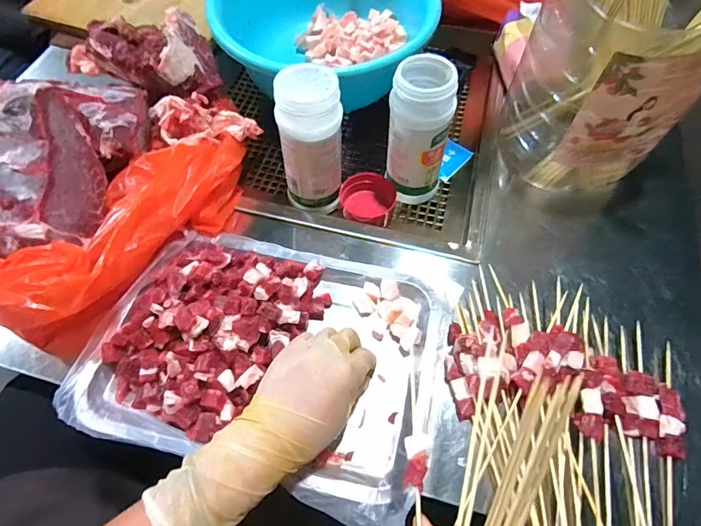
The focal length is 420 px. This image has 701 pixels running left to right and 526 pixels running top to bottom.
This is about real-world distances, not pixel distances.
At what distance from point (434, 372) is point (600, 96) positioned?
0.925ft

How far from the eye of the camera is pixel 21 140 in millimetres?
380

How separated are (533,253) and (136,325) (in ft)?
1.320

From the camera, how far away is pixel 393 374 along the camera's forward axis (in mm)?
386

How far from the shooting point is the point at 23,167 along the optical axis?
37.7cm

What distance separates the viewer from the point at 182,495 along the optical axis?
0.260m

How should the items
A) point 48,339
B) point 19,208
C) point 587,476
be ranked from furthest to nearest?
point 48,339 > point 19,208 > point 587,476

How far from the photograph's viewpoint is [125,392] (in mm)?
370

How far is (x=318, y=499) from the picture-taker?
32.1 cm

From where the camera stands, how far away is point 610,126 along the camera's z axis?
38.8 cm

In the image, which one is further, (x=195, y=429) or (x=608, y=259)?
(x=608, y=259)

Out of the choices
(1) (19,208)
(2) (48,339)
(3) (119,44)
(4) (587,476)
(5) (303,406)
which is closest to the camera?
(5) (303,406)

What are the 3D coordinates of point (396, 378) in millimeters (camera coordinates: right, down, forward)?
(42, 107, 383)

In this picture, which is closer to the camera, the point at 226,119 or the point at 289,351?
the point at 289,351

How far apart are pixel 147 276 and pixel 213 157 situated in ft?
0.461

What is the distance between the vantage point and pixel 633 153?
0.435 m

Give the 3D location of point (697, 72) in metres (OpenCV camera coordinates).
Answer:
(0.288, -0.158, 0.345)

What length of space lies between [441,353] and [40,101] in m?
0.421

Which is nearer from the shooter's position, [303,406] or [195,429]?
[303,406]

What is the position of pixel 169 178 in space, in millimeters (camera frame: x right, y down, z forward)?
(-177, -82, 407)

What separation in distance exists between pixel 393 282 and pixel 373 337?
0.188 feet

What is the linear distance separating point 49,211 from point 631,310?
0.558 metres

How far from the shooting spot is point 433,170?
1.530 feet
